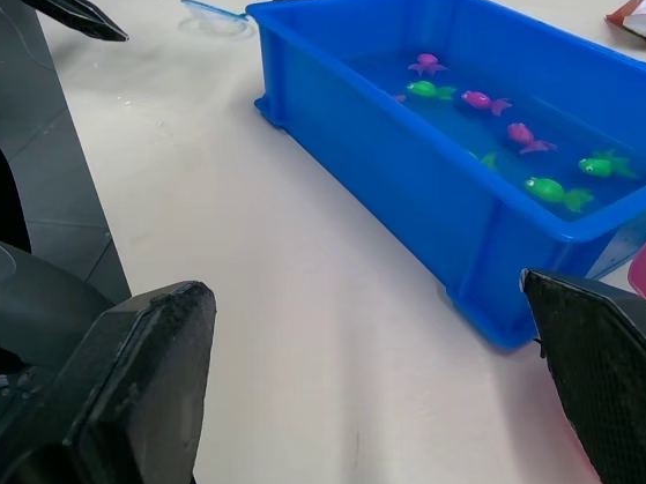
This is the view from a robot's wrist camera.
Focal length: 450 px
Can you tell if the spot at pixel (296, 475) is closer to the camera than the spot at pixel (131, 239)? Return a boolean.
True
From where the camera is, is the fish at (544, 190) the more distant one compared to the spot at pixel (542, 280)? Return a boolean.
True
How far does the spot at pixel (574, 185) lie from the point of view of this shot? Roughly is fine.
30 cm
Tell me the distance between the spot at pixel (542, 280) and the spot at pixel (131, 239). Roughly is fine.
25 cm
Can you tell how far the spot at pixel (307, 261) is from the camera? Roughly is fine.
27 cm
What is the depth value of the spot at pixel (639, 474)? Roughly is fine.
6 cm
